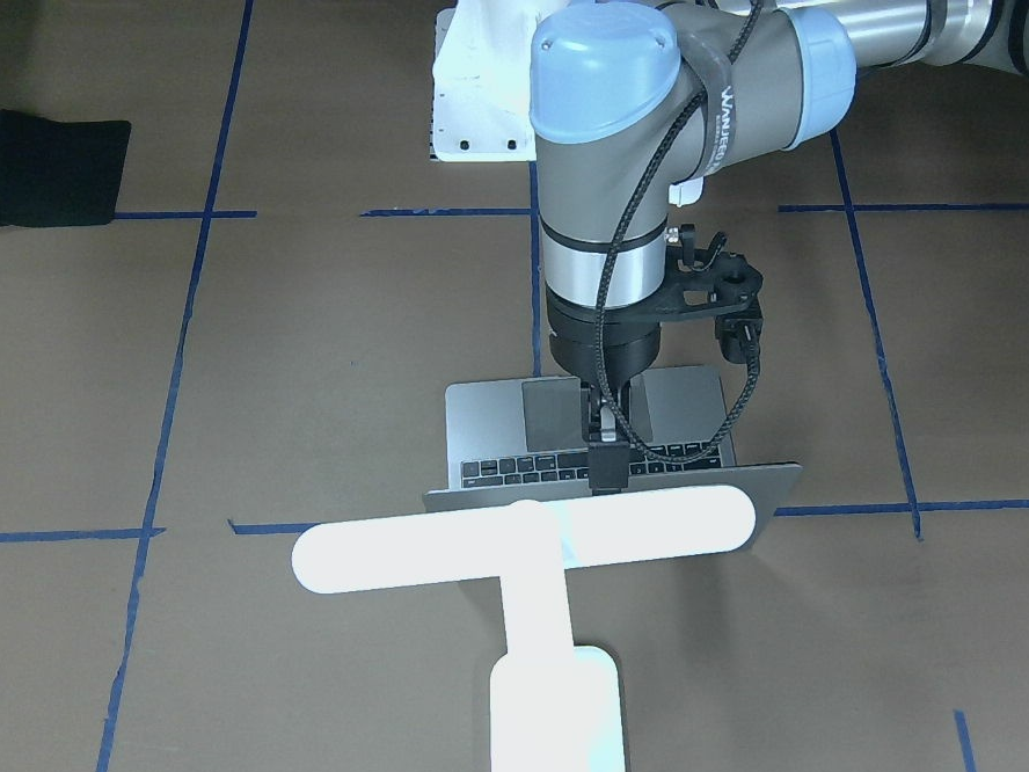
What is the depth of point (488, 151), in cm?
102.1
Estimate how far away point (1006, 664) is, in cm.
79.6
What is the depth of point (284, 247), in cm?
96.2
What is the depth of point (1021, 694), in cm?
78.2
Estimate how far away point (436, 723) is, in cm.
75.0
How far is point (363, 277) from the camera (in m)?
0.948
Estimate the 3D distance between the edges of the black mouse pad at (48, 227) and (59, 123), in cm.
15.3
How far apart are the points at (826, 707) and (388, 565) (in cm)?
49.6
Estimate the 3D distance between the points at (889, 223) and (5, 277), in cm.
106.4
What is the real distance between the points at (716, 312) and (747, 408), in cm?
43.1
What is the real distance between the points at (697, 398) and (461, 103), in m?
0.509
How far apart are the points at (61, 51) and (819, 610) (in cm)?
119.4
